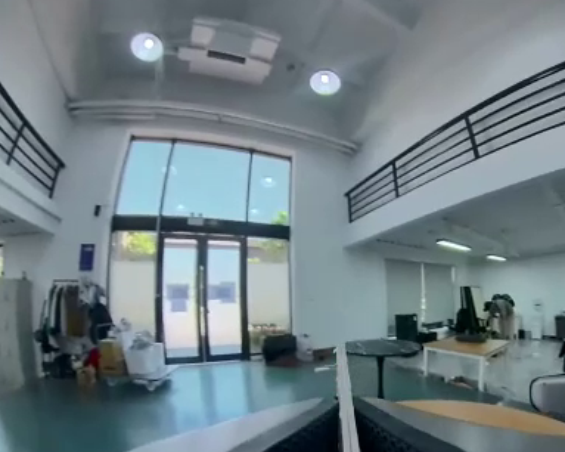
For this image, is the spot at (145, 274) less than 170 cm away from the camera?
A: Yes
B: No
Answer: B
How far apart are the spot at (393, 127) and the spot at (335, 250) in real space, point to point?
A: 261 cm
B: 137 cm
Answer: A
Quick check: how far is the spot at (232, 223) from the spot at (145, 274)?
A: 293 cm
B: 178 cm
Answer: B
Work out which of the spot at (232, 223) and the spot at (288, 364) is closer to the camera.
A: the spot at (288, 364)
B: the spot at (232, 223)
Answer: A
